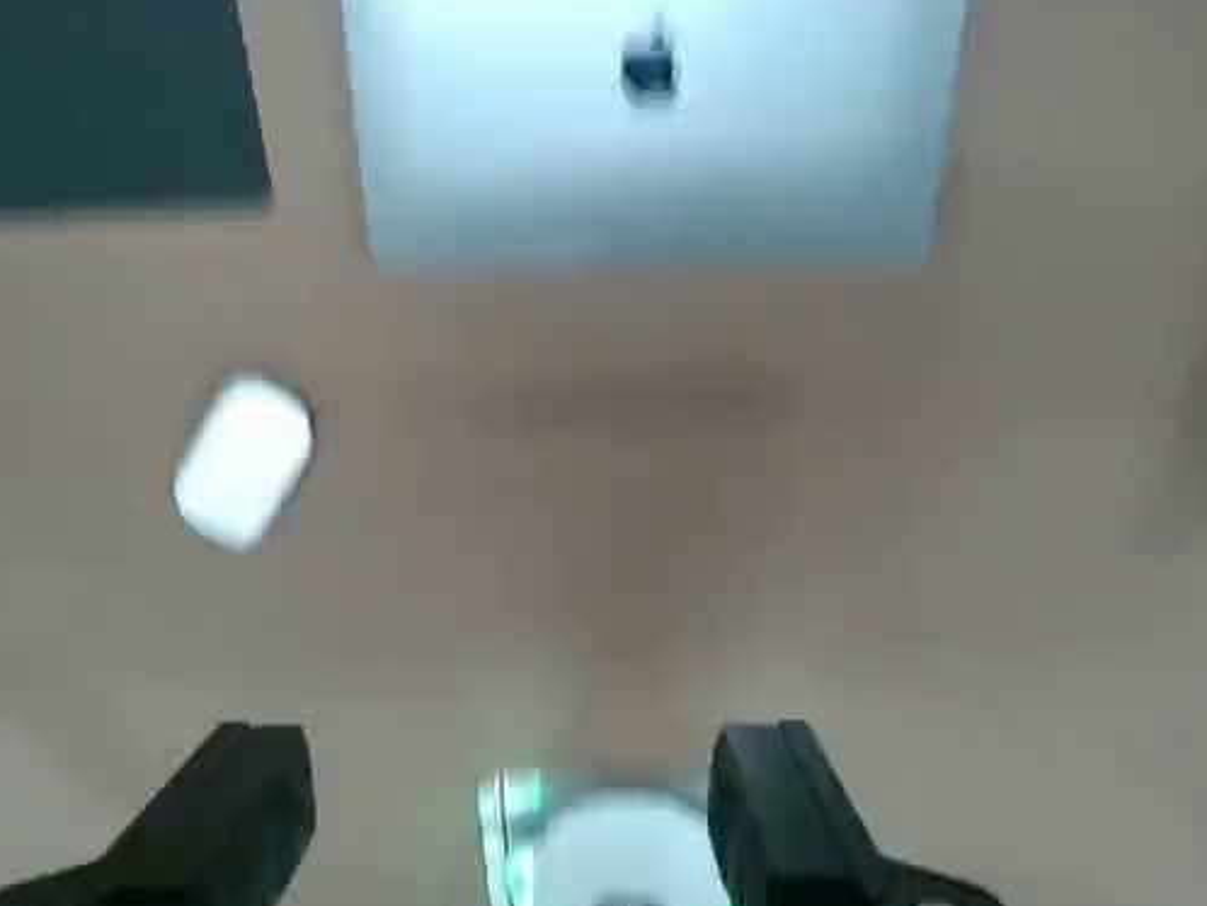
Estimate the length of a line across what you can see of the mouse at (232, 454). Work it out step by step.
Physical span ~ 6.7 cm
Edges: (194, 433), (294, 488)
Span in the image = sqrt((294 - 194)**2 + (488 - 433)**2) = 114 px
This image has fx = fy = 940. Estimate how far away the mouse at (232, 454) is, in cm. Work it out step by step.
Distance from the camera = focal length * physical span / span in the image = 940 * 6.7 / 114 = 55.2 cm
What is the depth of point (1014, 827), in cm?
69.7
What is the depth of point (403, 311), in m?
0.540
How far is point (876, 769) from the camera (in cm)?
67.7
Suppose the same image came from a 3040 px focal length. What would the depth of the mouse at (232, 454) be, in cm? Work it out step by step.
Distance from the camera = focal length * physical span / span in the image = 3040 * 6.7 / 114 = 178.7 cm
